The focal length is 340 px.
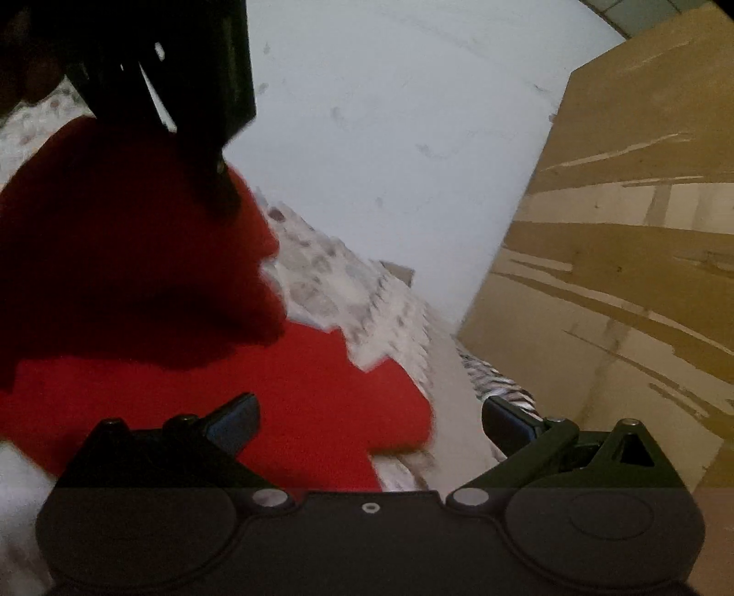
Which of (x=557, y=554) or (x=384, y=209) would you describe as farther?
(x=384, y=209)

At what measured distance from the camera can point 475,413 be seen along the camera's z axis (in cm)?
44.7

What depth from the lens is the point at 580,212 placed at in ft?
3.309

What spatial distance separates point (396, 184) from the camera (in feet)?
4.894

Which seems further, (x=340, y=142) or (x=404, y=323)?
(x=340, y=142)

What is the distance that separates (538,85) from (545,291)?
125.6 cm

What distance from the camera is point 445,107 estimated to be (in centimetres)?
141.4

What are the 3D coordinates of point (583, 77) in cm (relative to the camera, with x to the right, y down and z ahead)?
(111.1, -125.0, 120.2)

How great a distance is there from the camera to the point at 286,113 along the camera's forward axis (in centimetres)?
137.7

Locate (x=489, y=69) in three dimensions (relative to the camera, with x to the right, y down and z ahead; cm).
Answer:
(61.6, -128.2, 136.5)

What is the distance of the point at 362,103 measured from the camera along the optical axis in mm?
1390

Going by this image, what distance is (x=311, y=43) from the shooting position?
4.231 feet

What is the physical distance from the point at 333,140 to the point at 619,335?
1.377 m

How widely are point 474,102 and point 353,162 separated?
691 millimetres

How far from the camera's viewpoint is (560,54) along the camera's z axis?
132.7 cm

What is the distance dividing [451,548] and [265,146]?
1.675m

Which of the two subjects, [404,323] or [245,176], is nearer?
[404,323]

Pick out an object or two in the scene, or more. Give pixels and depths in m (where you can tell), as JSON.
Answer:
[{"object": "brown wooden panel", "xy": [619, 275], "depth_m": 0.739}, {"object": "pale wall", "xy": [390, 137], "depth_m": 1.438}, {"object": "garment", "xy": [320, 403]}]
